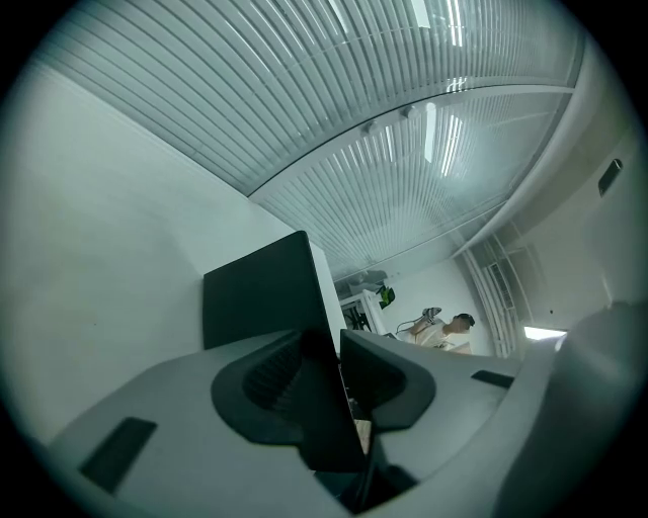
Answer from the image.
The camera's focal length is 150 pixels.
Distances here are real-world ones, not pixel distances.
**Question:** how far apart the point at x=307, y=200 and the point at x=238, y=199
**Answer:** 21.5 cm

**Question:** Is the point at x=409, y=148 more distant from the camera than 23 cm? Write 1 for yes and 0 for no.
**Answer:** 1

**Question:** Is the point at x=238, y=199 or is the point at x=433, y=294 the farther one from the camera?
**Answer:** the point at x=433, y=294

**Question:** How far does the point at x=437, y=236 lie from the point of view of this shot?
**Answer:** 120.0 cm

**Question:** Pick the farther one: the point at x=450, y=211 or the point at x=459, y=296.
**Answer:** the point at x=459, y=296

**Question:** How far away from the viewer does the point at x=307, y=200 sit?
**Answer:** 46.5 cm

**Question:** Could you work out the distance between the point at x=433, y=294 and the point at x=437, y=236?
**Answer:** 238.8 cm

